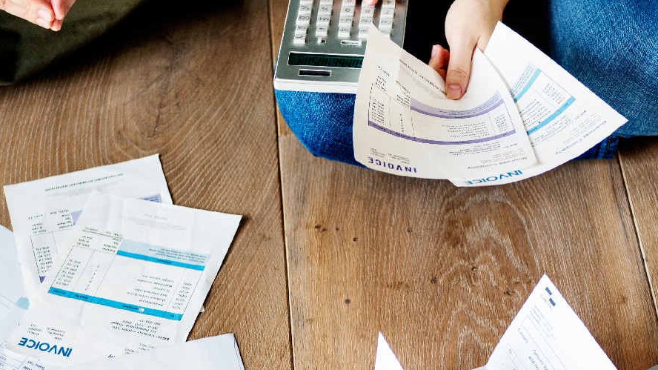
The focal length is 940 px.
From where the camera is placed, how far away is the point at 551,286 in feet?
2.68

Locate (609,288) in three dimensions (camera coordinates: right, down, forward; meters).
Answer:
(0.31, 0.11, 1.03)

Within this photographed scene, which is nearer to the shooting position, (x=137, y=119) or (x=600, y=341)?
(x=600, y=341)

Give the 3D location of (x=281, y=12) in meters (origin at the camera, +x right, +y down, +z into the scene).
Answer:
(-0.07, -0.24, 1.33)

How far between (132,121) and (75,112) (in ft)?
0.26

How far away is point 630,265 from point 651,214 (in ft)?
0.26

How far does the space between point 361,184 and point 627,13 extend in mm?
350

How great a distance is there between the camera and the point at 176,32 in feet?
4.30

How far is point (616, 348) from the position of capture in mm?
979

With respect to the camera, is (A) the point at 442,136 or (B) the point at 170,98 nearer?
(A) the point at 442,136

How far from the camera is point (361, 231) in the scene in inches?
42.7

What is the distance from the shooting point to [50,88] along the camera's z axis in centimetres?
125

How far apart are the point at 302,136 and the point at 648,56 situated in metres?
0.39

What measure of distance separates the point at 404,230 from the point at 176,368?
11.9 inches

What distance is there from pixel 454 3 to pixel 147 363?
1.71 feet

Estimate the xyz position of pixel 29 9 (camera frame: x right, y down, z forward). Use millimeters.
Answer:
(-312, -182, 996)

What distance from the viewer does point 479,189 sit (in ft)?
3.65

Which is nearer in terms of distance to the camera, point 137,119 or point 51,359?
point 51,359

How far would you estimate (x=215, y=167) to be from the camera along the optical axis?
3.80ft

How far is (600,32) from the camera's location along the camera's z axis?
3.43ft

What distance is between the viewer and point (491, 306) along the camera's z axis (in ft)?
3.33
